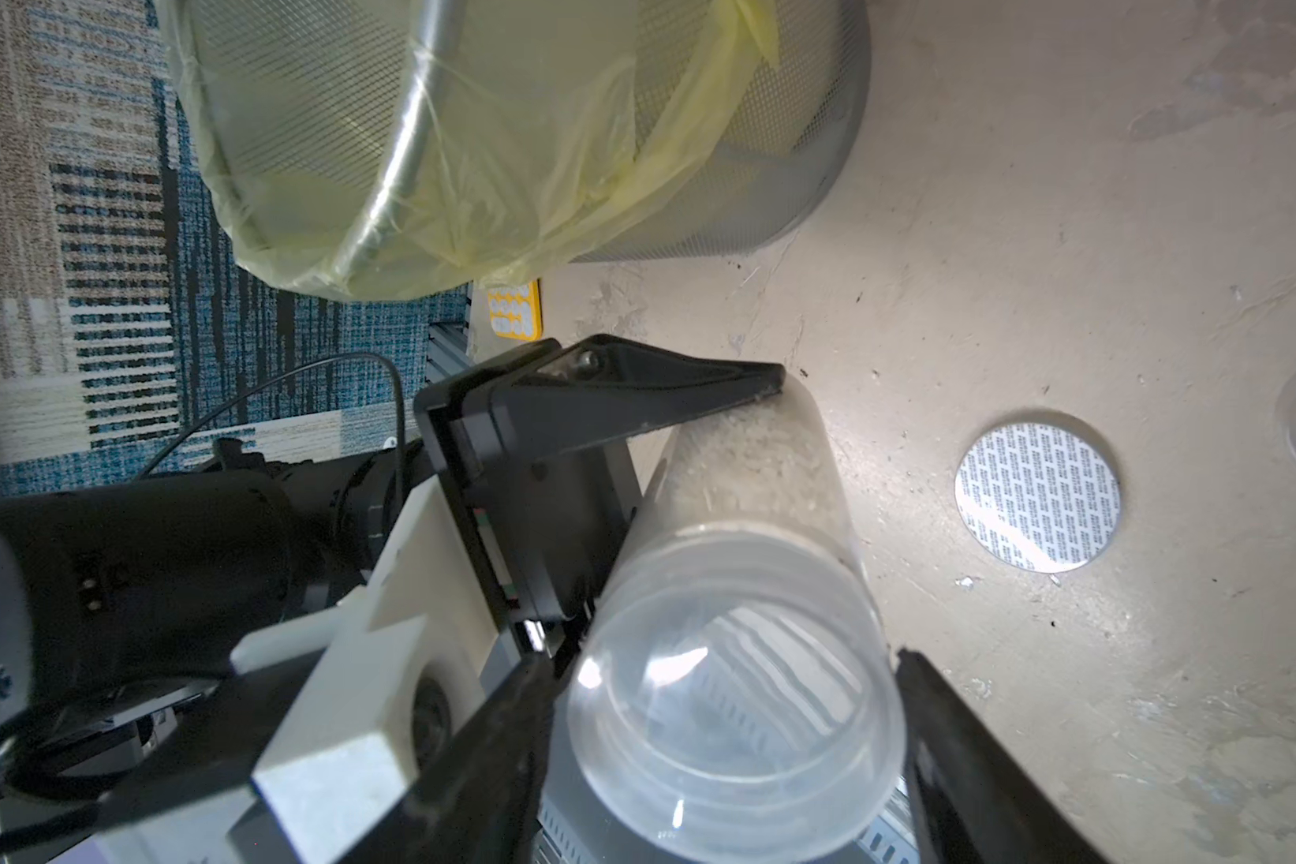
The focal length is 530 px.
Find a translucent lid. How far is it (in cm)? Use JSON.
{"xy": [735, 704], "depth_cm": 8.6}
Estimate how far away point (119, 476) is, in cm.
52.8
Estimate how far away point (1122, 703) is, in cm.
30.6
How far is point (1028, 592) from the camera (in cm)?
32.7
